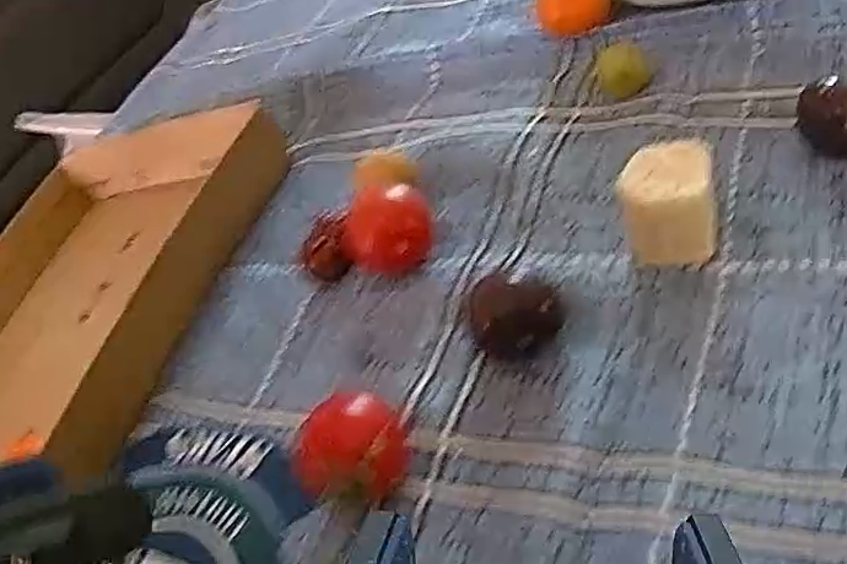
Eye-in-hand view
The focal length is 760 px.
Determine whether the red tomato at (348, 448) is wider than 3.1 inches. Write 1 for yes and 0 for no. 0
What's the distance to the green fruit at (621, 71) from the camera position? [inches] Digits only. 11.2
